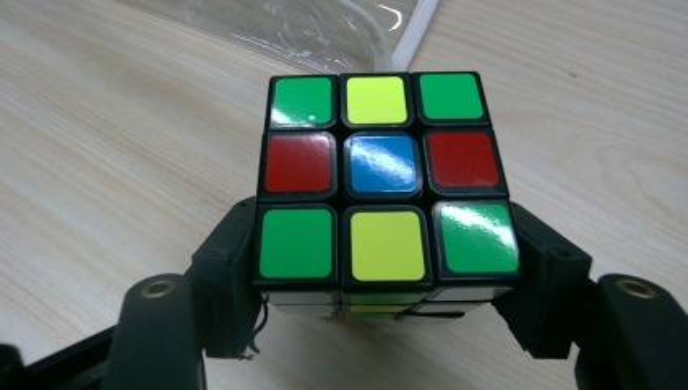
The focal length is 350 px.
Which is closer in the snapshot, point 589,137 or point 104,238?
point 104,238

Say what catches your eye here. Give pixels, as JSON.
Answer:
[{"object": "puzzle cube", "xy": [382, 182]}]

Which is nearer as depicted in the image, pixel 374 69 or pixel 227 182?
pixel 227 182

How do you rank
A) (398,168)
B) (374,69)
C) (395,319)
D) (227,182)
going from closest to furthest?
1. (398,168)
2. (395,319)
3. (227,182)
4. (374,69)

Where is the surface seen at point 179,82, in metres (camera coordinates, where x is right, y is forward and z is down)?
(-0.086, 0.184, -0.059)

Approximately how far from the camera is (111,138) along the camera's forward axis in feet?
0.56

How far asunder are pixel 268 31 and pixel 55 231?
0.14 m

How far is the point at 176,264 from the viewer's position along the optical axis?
144 millimetres

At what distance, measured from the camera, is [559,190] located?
15.7cm

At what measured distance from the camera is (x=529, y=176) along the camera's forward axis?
16.0 centimetres

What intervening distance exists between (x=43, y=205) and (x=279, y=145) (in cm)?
14.4

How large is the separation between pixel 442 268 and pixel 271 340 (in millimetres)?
90

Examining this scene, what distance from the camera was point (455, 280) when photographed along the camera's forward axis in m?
0.07

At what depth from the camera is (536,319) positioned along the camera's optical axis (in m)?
0.07

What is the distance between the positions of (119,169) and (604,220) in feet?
0.72

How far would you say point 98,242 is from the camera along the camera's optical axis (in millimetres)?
147

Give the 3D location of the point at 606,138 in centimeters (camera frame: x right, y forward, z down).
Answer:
(12.7, 16.9, -2.7)

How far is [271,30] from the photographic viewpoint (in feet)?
0.65
